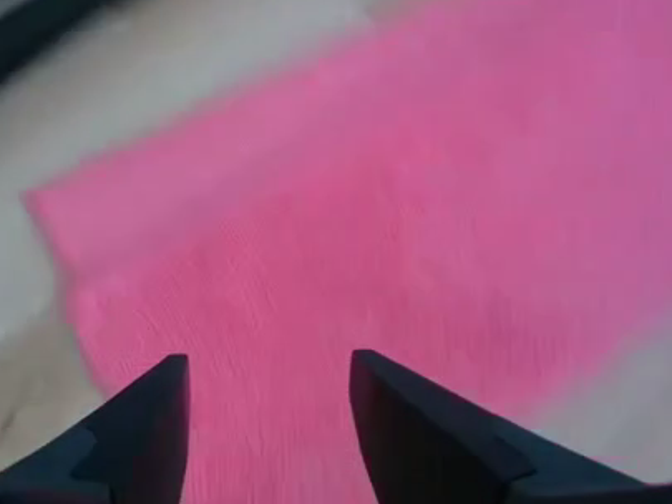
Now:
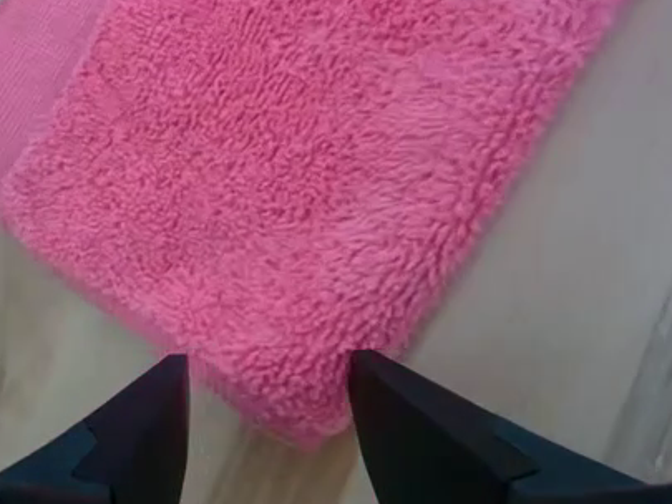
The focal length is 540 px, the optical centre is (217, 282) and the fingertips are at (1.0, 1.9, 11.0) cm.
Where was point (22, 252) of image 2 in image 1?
[70, 337]
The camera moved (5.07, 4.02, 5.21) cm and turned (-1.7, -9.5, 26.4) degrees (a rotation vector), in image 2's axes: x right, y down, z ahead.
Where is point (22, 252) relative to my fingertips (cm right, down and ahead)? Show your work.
In image 1: (70, 337)
Lens distortion: small
Corrected for the turn = (70, 337) rotated by (1.7, 9.5, -26.4) degrees = (195, 358)
Shift in x = 195 - 22 = 173 px
Pixels from centre = 195 - 217 = -22 px
Depth = (focal length · move right - pixels from centre · move ahead) / shift = (540 · 5.07 - (-22) · 5.21) / 173 = (2737.8 - (-114.62)) / 173 = 2852.42 / 173 = 16.5 cm
Right of the camera = (x - centre x) · depth / focal length = (22 - 217) · 16.5 / 540 = -6.0 cm
Down from the camera = (y - centre y) · depth / focal length = (252 - 282) · 16.5 / 540 = -0.9 cm
Offset = (right, down, depth) - fingertips = (-6.0, -0.9, 16.5) - (1.0, 1.9, 11.0) = (-7.0, -2.8, 5.5) cm
Would closing now pinch that exact spot? no
